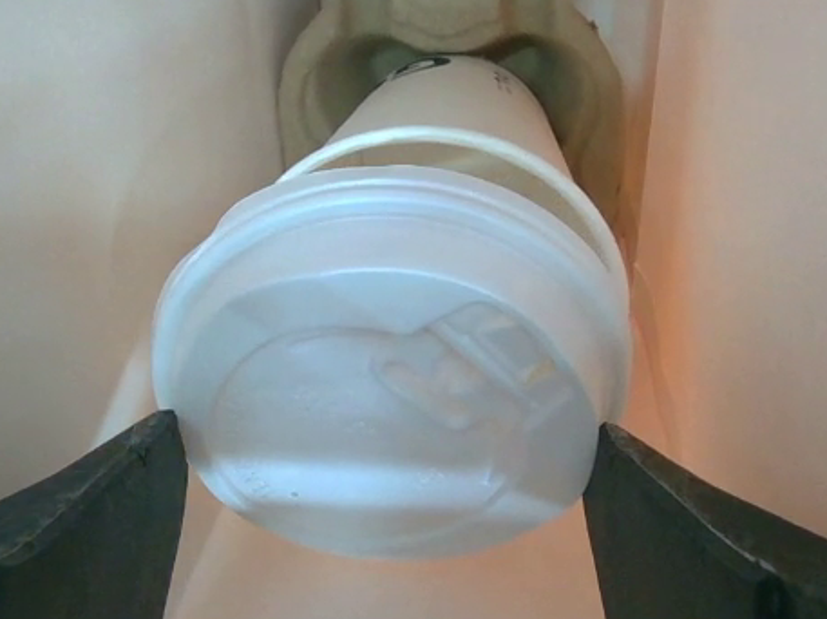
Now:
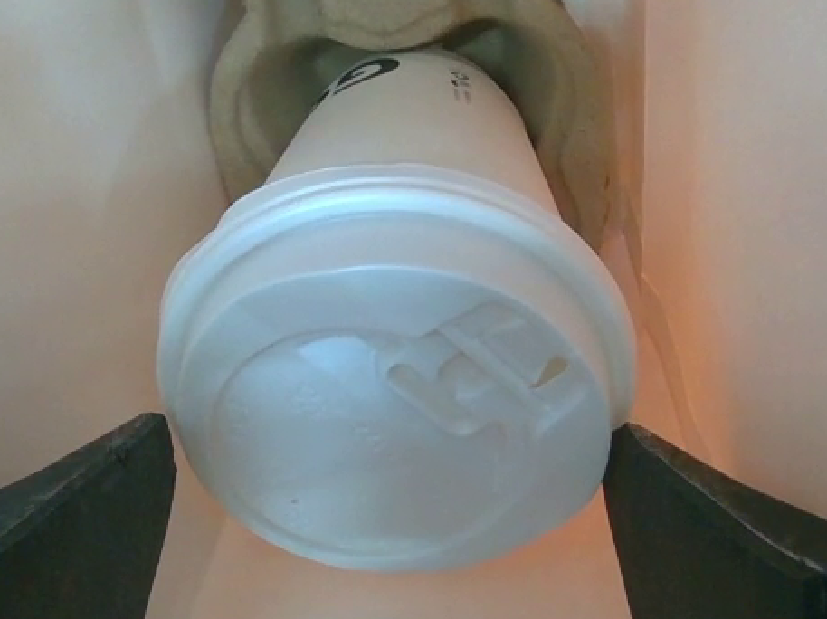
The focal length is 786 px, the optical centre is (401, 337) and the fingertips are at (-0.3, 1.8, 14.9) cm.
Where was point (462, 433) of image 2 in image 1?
[455, 427]
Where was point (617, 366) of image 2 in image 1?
[609, 365]
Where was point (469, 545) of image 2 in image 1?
[460, 536]
